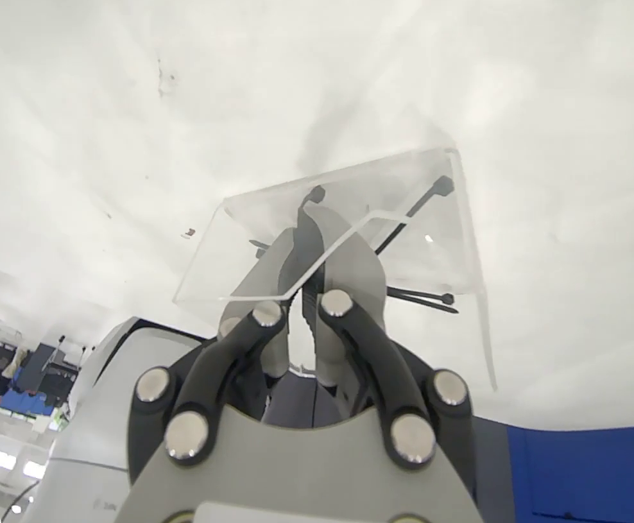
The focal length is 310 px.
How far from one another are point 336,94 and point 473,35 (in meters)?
0.03

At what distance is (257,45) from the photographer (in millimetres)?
72

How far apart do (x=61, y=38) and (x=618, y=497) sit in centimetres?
67.4

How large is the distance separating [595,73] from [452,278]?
0.10 metres

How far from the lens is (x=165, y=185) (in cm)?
12.6

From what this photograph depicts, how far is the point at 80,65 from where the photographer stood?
0.268 ft

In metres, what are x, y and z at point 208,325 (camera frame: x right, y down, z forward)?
(-0.099, 0.062, 0.294)

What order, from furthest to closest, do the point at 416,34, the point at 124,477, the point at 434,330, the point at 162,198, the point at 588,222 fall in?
the point at 124,477, the point at 434,330, the point at 162,198, the point at 588,222, the point at 416,34

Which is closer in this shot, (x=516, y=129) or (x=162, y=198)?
(x=516, y=129)

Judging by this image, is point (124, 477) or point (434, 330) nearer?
point (434, 330)

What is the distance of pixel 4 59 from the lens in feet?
0.27

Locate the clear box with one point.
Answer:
[455,251]

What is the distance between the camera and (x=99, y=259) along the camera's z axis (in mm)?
208

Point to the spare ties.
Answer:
(422, 296)

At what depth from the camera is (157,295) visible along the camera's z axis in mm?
249

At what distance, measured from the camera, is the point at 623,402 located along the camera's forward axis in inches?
11.21

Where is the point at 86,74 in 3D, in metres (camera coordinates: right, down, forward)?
(-0.073, -0.059, 0.084)

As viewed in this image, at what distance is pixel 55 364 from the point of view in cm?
356.0

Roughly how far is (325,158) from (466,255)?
77 mm
